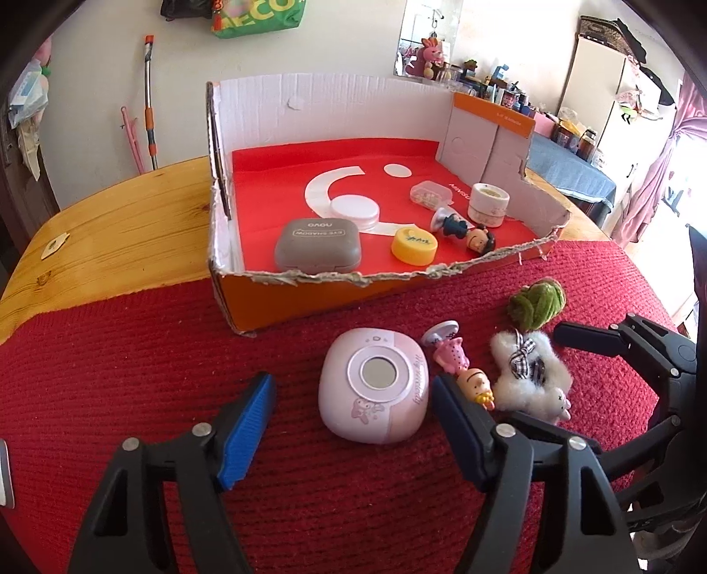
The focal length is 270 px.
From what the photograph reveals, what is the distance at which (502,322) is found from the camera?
0.529ft

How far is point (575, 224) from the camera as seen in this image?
31.6cm

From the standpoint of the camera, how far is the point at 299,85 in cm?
20.2

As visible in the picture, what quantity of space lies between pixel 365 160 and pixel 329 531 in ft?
1.103

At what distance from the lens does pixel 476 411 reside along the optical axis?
3.30 inches

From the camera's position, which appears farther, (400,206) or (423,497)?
(400,206)

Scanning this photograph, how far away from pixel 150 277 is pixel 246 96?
190 mm

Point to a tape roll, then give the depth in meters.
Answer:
[488,203], 0.202 meters

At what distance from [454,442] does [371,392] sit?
3.8cm

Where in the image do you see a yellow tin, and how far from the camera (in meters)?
(414, 244), 0.168 meters

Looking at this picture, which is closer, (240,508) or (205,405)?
(240,508)

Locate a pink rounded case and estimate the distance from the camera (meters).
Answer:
(373, 390), 0.101 meters

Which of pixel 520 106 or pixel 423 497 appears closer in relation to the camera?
pixel 423 497

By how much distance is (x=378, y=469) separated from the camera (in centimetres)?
10.2

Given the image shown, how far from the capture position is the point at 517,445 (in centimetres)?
6.3

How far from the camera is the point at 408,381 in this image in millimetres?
105

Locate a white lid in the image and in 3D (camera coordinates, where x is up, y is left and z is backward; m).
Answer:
[354, 212], at (0.071, 0.000, -0.194)

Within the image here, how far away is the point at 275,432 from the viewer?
0.108 meters

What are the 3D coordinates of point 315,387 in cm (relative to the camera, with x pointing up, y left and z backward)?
(-3.9, 1.8, -12.4)

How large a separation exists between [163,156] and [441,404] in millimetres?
1336

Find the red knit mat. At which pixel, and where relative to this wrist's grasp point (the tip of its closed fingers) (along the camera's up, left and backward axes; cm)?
(133, 375), offset (-0.4, 12.2, 2.1)

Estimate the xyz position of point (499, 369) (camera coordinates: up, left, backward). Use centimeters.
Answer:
(-3.7, -8.4, -13.9)

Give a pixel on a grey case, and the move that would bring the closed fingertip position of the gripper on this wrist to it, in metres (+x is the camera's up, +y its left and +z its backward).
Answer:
(316, 247), offset (0.067, 0.020, -0.014)
